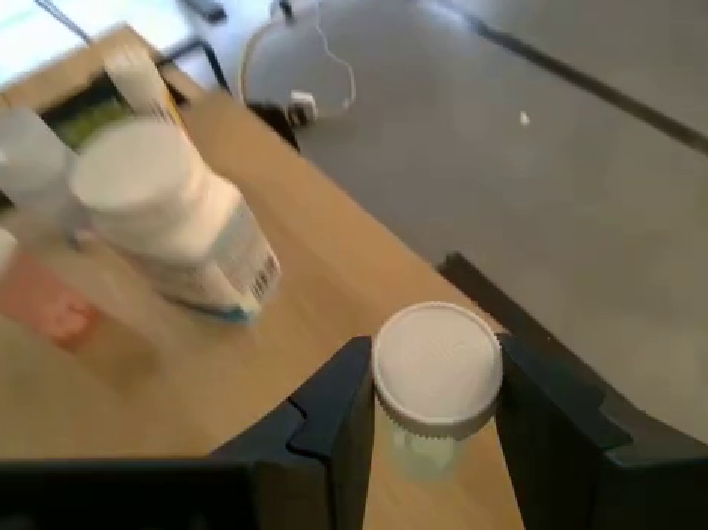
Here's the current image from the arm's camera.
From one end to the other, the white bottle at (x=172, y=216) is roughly 3 in.
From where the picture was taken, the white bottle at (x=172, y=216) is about 6 in away.
